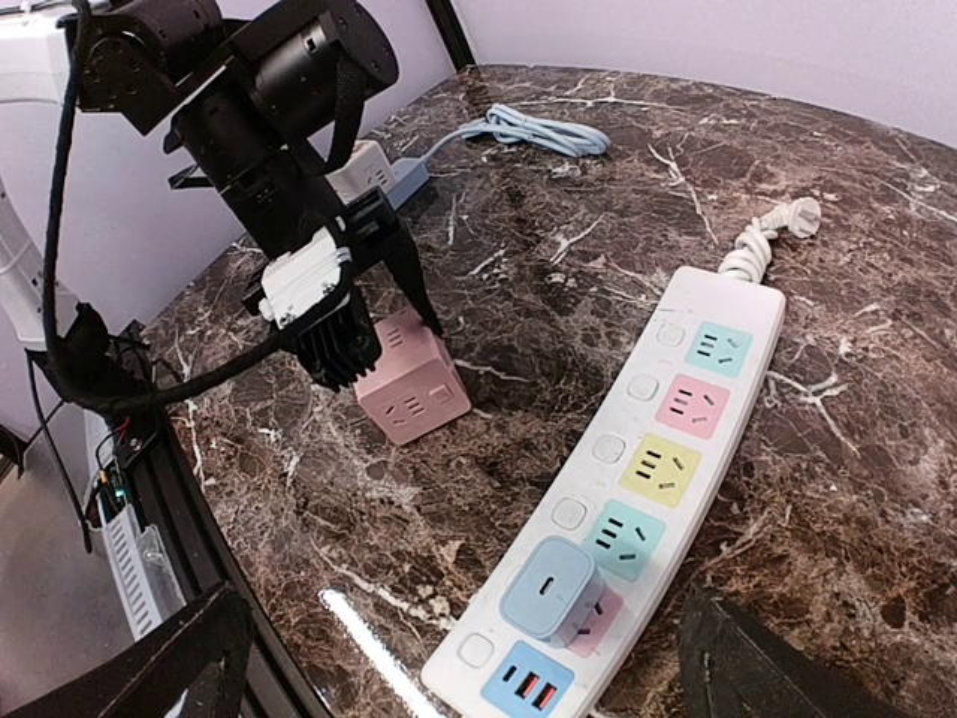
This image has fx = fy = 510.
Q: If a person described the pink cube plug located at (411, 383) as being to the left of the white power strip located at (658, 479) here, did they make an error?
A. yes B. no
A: B
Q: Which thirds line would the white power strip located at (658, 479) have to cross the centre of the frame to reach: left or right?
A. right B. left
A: B
